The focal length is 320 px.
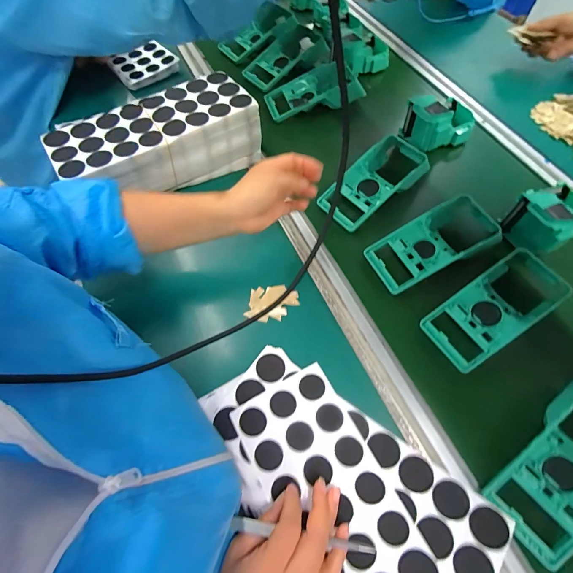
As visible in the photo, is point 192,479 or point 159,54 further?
point 159,54

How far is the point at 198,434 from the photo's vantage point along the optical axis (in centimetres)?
30.5

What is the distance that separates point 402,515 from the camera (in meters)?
0.316

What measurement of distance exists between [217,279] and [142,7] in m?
0.441

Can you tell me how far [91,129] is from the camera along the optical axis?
1.589ft

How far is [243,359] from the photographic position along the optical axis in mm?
410

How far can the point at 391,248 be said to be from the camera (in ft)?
1.553

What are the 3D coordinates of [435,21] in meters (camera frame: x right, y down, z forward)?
(0.365, -0.648, 0.794)

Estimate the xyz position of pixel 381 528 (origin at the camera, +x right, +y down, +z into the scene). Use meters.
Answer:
(0.091, 0.232, 0.312)

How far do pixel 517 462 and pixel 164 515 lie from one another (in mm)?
350

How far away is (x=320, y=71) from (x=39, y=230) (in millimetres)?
598

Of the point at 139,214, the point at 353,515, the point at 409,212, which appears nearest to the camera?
the point at 353,515

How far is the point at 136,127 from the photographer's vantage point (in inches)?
19.02

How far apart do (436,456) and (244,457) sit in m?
0.210

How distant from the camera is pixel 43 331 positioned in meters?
0.225

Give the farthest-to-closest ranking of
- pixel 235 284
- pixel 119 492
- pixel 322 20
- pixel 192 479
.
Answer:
pixel 322 20, pixel 235 284, pixel 192 479, pixel 119 492

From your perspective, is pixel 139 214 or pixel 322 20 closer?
pixel 139 214

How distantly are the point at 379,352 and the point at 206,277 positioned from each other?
10.48 inches

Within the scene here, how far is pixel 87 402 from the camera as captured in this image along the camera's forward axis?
23.3 centimetres

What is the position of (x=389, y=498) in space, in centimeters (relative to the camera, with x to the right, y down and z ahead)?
(10.2, 21.1, 32.3)

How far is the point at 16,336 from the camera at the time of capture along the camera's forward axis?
0.212 m

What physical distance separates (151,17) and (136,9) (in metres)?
0.024

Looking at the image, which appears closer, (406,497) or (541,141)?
(406,497)
